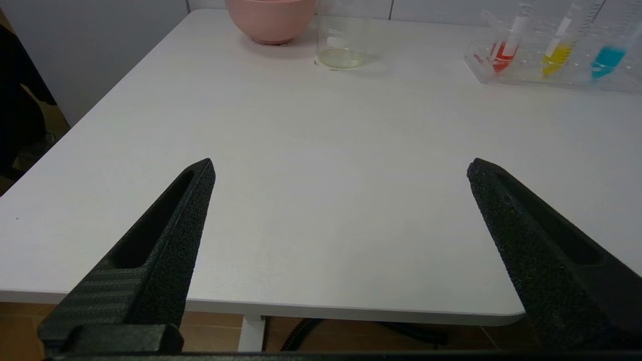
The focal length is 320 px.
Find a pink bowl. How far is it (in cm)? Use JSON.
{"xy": [271, 19], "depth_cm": 46.8}
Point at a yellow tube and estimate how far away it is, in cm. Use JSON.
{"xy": [558, 48], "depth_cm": 45.0}
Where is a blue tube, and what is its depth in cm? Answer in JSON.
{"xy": [610, 53], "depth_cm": 44.9}
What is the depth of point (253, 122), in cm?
36.3
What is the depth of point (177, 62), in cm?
46.5
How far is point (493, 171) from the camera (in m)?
0.106
